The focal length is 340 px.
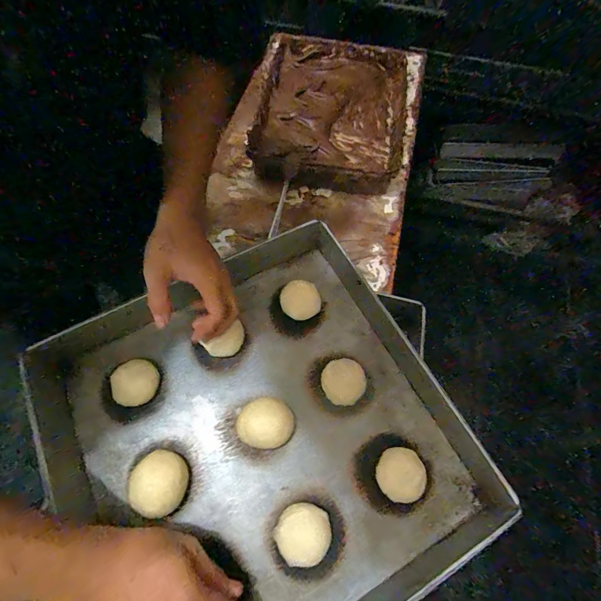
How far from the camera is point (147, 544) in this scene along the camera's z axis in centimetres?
29.6

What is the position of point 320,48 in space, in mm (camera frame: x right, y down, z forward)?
(45, -562, 757)

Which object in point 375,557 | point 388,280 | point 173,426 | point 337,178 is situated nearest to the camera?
point 375,557

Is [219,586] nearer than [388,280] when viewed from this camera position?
Yes

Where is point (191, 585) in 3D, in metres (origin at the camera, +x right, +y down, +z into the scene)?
(-0.091, 0.239, 0.286)

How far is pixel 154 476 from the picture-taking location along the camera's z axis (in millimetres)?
368

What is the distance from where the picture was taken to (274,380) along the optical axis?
0.448 m

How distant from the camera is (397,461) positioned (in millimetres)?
395

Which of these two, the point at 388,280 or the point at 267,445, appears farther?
the point at 388,280

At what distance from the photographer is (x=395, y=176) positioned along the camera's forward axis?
653mm

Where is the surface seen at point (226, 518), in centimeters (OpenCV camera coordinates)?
(-8.4, 24.7, 38.4)

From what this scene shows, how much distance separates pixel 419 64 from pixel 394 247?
1.670ft

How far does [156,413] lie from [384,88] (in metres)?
0.767

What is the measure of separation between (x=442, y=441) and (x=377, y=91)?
0.706 metres

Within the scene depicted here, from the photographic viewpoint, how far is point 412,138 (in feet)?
2.352

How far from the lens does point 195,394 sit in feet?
1.428

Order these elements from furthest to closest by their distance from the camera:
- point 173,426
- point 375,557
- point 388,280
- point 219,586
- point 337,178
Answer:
1. point 337,178
2. point 388,280
3. point 173,426
4. point 375,557
5. point 219,586

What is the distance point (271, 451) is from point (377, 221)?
43.3 cm

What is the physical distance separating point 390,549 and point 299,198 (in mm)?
555

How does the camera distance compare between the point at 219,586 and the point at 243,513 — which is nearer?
the point at 219,586

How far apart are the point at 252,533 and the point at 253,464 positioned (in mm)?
70

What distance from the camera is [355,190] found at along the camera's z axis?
66.4 cm

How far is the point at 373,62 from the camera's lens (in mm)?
749
